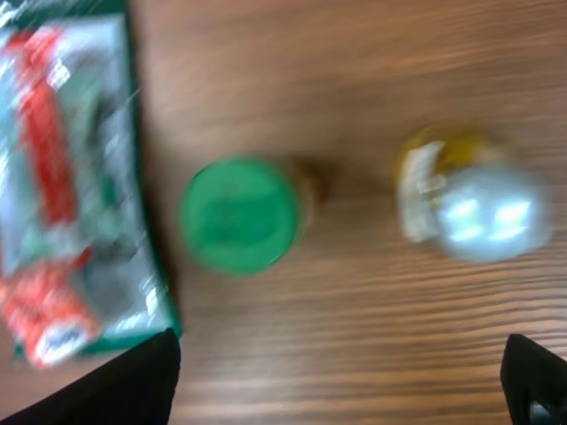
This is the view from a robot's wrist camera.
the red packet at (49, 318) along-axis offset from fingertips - 6.0 inches.
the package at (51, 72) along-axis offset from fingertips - 7.7 inches.
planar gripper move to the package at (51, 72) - Left: 7.6 inches, up: 2.0 inches.
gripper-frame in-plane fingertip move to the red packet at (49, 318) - Left: 8.6 inches, down: 4.7 inches.
